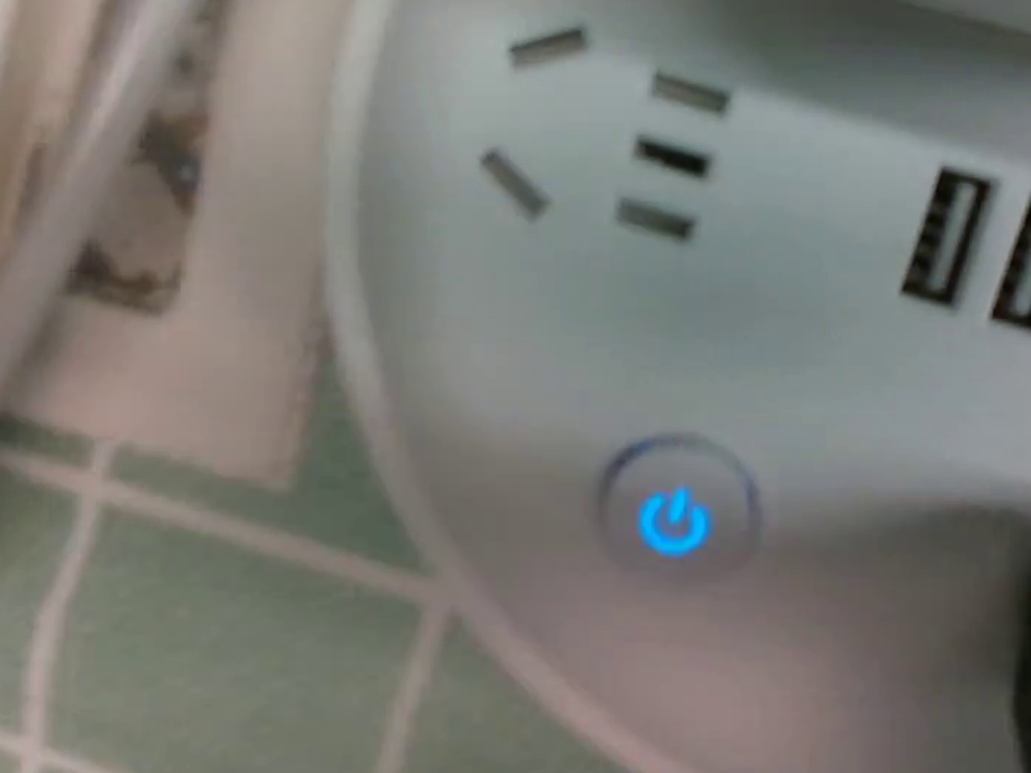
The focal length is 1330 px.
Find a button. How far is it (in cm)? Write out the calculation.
Position in the image: (681, 519)
Endpoints: (601, 501), (759, 513)
Size in the image = sqrt((759 - 601)**2 + (513 - 501)**2) = 158 px
Physical size ~ 1.6 cm
Depth = focal length * physical size / size in the image = 1330 * 1.6 / 158 = 13.5 cm
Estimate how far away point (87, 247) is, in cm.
16.1
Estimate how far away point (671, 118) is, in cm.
12.6
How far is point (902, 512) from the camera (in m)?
0.130
